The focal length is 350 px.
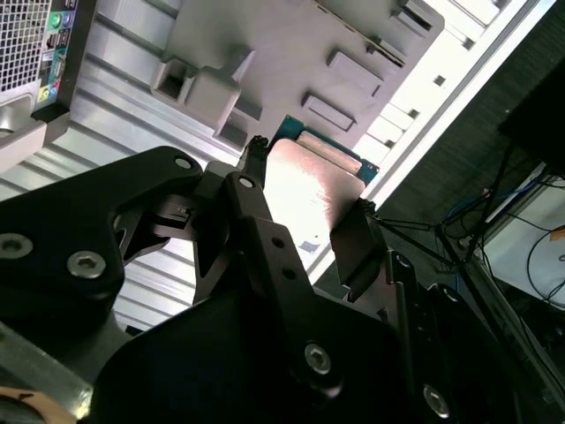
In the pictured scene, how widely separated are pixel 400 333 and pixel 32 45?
34.3cm

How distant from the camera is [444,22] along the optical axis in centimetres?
31.9

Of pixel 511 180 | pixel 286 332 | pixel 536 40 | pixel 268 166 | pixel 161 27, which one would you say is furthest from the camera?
pixel 511 180

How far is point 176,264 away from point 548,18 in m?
1.25

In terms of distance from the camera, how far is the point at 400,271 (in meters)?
0.11

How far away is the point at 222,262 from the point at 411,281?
57 millimetres

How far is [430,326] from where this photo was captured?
8.7 cm

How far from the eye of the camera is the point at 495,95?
114.6 cm

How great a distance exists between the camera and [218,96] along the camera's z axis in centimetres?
22.4

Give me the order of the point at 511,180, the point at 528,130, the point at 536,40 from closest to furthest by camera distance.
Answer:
the point at 536,40 → the point at 528,130 → the point at 511,180

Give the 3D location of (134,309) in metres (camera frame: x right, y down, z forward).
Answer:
(-0.230, 0.156, 0.548)

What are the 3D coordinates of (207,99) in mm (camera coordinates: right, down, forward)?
(-47, -71, 225)

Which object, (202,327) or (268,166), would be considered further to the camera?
(268,166)

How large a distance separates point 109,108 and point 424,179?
119.8 cm

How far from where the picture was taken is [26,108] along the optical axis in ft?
1.03

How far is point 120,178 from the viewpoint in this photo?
0.09m

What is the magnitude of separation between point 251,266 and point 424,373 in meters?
0.04

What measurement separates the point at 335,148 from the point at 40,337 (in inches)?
4.38

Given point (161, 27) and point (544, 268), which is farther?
point (544, 268)

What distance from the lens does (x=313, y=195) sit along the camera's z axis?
0.14 metres

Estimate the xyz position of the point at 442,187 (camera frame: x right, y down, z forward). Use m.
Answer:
(0.622, -0.087, 1.342)

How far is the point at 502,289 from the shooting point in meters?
1.51
